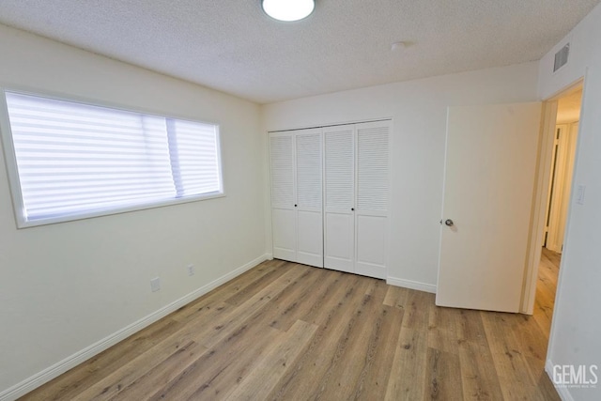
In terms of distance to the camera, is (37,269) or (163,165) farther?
(163,165)

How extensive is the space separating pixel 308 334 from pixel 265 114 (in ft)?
9.84

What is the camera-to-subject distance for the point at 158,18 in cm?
153

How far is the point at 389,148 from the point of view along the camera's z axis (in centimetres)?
298

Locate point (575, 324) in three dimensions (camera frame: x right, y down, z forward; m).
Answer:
(1.68, 0.76, 1.51)

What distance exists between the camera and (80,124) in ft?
6.30

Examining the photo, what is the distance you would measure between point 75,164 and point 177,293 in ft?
5.10

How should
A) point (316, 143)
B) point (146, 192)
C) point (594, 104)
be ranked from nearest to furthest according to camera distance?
point (594, 104) → point (146, 192) → point (316, 143)

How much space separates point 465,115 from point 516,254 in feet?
4.57

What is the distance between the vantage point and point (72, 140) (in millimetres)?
1881

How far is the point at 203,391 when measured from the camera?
169 centimetres

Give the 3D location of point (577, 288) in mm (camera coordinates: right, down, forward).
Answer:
(1695, 541, 1520)

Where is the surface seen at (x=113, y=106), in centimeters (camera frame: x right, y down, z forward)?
(-157, -79, 208)

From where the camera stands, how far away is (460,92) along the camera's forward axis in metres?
2.55

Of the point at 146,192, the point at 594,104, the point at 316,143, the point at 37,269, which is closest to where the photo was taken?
the point at 594,104

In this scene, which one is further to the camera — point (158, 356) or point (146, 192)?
point (146, 192)

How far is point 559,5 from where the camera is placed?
1456mm

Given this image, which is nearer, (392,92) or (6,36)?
(6,36)

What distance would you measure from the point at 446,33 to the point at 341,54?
0.77 m

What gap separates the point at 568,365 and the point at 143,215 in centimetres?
340

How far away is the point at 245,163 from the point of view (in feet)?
11.7

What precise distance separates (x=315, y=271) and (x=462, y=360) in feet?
6.46

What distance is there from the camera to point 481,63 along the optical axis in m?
2.30
